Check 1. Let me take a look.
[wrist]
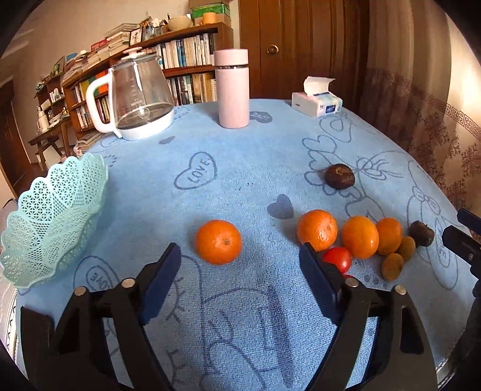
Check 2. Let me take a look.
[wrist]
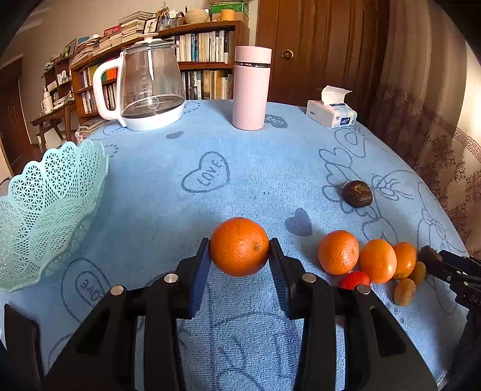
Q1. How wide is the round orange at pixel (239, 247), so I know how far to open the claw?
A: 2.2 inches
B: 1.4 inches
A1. B: 1.4 inches

